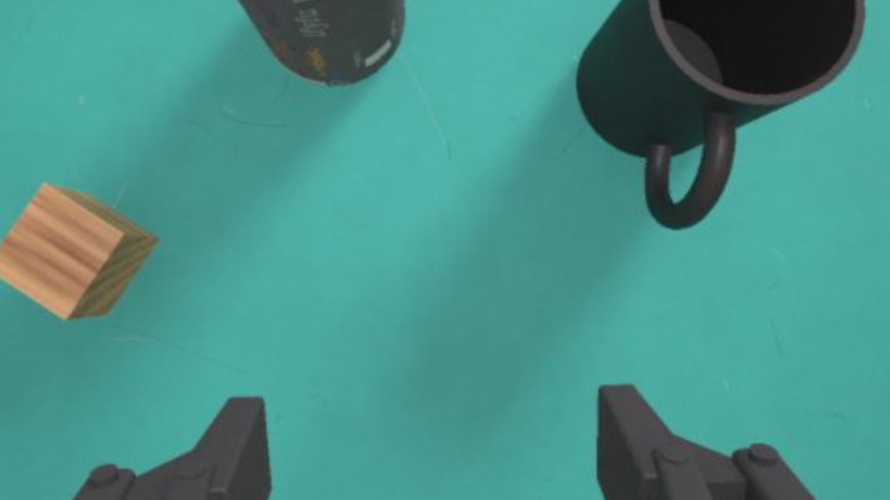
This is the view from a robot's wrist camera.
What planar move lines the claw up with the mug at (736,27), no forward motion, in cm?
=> right 13.1 cm, up 8.2 cm
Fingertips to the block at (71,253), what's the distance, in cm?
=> roughly 18.6 cm
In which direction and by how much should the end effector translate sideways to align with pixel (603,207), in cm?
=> right 8.0 cm
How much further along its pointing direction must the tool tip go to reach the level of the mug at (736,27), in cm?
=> roughly 16.7 cm
